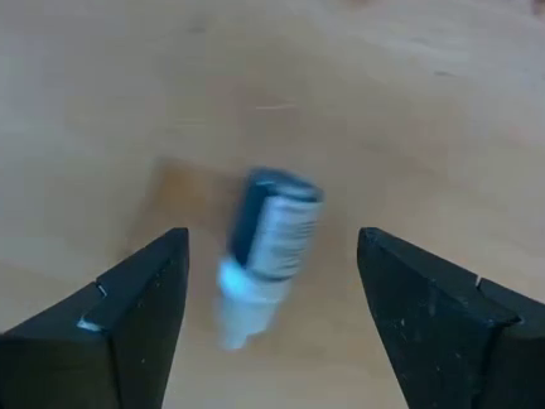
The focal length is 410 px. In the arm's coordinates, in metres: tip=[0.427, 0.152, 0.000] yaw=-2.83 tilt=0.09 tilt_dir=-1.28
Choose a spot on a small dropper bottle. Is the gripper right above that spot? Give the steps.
Small dropper bottle: pixel (273, 222)
Going straight down, the gripper lands at: (283, 250)
Offset right in the image ≈ -0.004 m
Offset up in the image ≈ 0.012 m
Image right, in the arm's axes = (cos(yaw), sin(yaw)) = (cos(-2.83), sin(-2.83)) = (-0.952, -0.307)
Image up, in the arm's axes = (-sin(yaw), cos(yaw)) = (0.307, -0.952)
Move = offset right · image right + offset up · image up = -0.004 · (-0.952, -0.307) + 0.012 · (0.307, -0.952) = (0.007, -0.010) m
New position = tip + move = (0.427, 0.152) + (0.007, -0.010) = (0.434, 0.142) m
Distance to move = √(0.007² + (-0.010)²) = 0.012 m
Lined up (within 0.02 m)? 0.012 < 0.02, so yes
